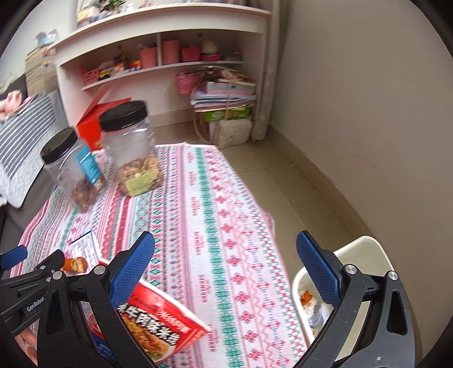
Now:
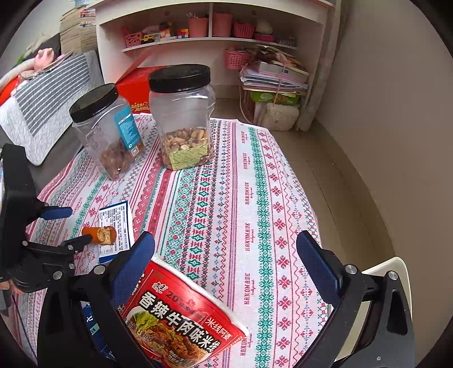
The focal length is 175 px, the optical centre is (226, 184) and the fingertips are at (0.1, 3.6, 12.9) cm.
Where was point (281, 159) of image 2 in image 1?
[227, 170]
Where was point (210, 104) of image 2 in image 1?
[150, 134]
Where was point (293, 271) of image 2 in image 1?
[245, 267]
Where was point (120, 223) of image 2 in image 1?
[89, 249]
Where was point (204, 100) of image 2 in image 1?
[145, 132]
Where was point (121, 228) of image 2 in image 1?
[90, 253]
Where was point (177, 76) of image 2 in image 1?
[119, 115]
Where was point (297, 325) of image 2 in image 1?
[261, 317]
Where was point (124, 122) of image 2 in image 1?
[85, 160]
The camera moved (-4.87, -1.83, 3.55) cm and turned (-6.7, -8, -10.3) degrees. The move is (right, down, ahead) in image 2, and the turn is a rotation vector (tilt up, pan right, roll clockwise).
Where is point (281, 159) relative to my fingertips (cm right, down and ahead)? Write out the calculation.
Same point in image 1: (227, 170)
Lens distortion: too large to triangulate
Depth ≈ 34.6 cm
Right of the camera ≈ 11.4 cm
Down from the camera ≈ -5.3 cm
Offset = (right, down, depth) − fingertips = (11.4, -5.3, 34.6) − (0.1, 3.6, 12.9) = (11.3, -8.9, 21.7) cm
Between the fingers? no
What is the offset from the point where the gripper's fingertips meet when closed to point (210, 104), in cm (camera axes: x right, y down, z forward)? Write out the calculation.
Same point in image 1: (150, 134)
Lens distortion: too large to triangulate
Depth ≈ 23.6 cm
Right of the camera ≈ -2.3 cm
Down from the camera ≈ -11.7 cm
Offset = (right, down, depth) − fingertips = (-2.3, -11.7, 23.6) − (0.1, 3.6, 12.9) = (-2.4, -15.3, 10.7) cm
Between the fingers? no
